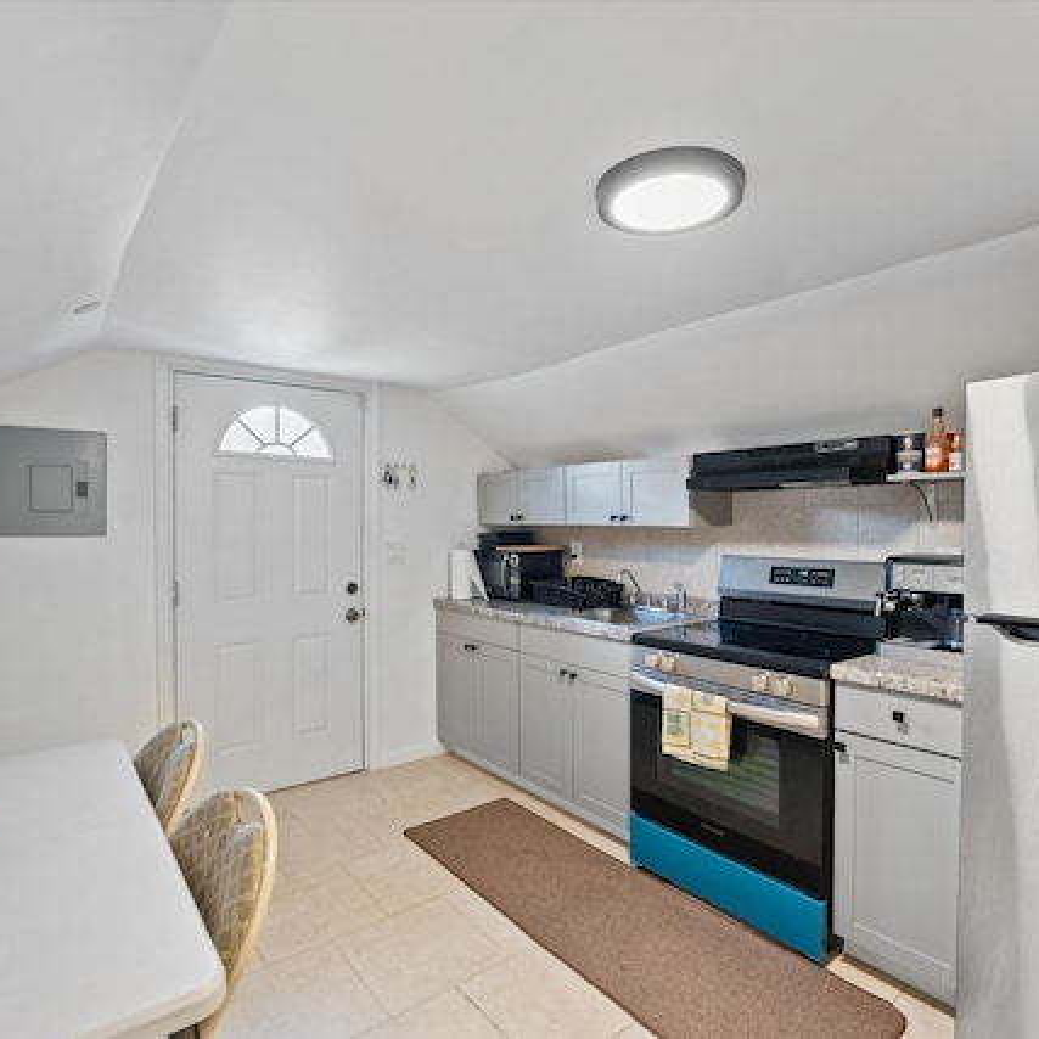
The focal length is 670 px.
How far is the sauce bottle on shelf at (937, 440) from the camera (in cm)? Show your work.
Opposite edges: (937, 407), (937, 472)
Real size ≈ 22.5 cm
Apparent size = 472 - 407 = 65 px
Distance from the camera = focal length · real size / apparent size = 670 · 22.5 / 65 = 231.9 cm
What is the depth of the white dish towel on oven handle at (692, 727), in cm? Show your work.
Opposite edges: (695, 690), (695, 765)
Real size ≈ 27.6 cm
Apparent size = 765 - 690 = 75 px
Distance from the camera = focal length · real size / apparent size = 670 · 27.6 / 75 = 246.6 cm
